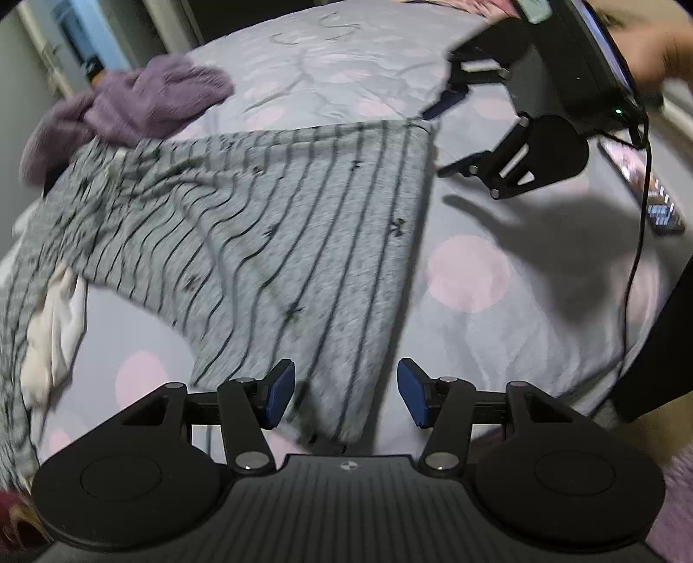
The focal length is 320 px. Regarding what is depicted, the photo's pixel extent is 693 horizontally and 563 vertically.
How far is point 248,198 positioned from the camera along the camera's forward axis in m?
0.339

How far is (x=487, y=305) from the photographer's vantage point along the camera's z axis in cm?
23.6

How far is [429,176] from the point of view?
12.47 inches

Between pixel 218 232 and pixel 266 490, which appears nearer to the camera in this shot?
pixel 266 490

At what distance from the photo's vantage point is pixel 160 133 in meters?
0.470

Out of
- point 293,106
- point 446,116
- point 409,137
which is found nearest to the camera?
point 409,137

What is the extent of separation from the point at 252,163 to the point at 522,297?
0.330 metres

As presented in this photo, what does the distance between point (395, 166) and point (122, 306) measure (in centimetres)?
32.9

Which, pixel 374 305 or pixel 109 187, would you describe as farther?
pixel 109 187

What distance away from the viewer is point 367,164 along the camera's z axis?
311 mm

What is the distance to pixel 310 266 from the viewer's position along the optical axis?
25.6cm

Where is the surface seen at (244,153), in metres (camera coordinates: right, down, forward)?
(-0.130, -0.171, 0.362)

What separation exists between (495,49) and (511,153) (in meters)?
0.089

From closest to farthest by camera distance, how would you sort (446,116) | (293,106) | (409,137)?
(409,137)
(446,116)
(293,106)

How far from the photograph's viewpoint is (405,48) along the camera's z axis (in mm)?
546

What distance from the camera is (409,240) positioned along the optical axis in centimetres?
25.6

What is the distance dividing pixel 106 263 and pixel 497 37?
1.582 feet

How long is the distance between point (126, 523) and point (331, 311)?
193 mm

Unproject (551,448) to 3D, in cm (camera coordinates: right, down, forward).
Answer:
(4.5, 3.5, 5.6)

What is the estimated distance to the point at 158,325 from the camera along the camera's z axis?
27.5cm

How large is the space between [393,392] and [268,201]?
23.1 centimetres

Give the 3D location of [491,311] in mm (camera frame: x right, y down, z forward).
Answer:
(109, 15, 233)

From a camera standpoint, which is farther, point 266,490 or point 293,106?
point 293,106
